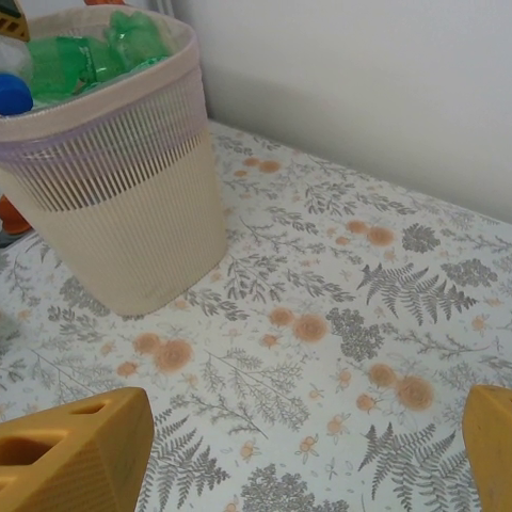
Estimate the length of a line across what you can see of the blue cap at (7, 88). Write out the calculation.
True span ≈ 3.3 cm
Edges: (7, 73), (7, 115)
Apparent span = 115 - 73 = 42 px
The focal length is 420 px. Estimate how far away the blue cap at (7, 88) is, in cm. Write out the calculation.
Depth = focal length * true span / apparent span = 420 * 3.3 / 42 = 33.0 cm
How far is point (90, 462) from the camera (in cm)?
7.0
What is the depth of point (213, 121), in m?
0.906
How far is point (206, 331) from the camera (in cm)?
54.1
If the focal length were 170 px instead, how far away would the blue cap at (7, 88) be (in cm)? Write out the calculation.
Depth = focal length * true span / apparent span = 170 * 3.3 / 42 = 13.4 cm
